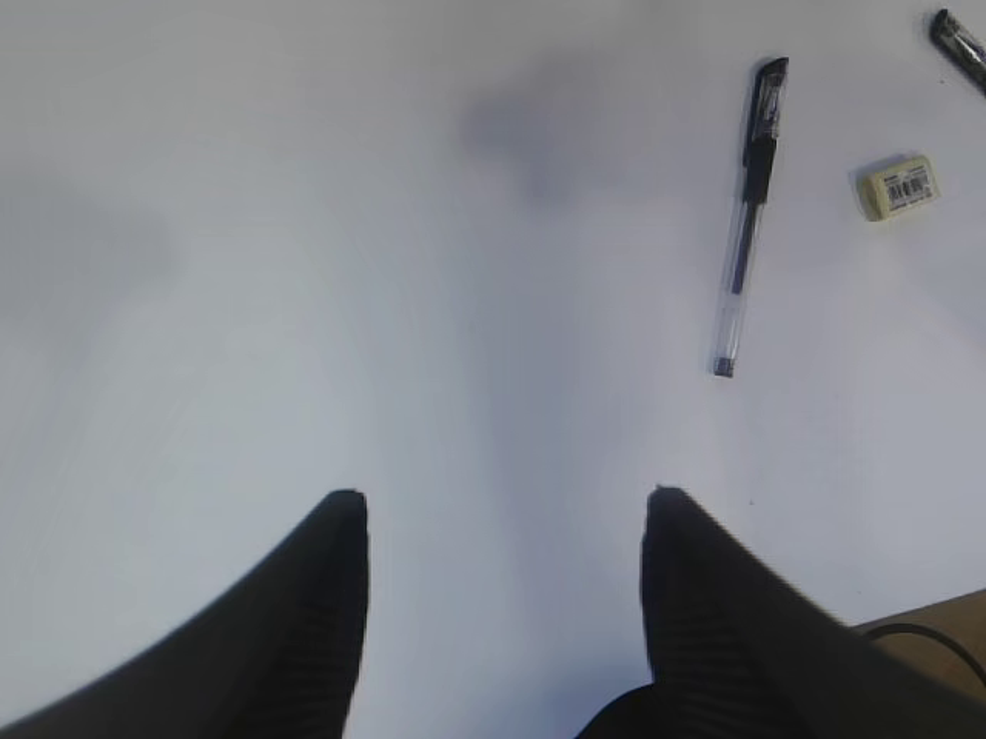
Input: how far is it the eraser at (905, 185) to the pen at (772, 77)
[mm] Roughly is fine.
Output: 83 millimetres
Input: How wide does the eraser measure in mm? Roughly is fine.
Output: 23 millimetres
Input: Depth estimate for the eraser, please. [mm] Roughly is fine.
Output: 365 millimetres
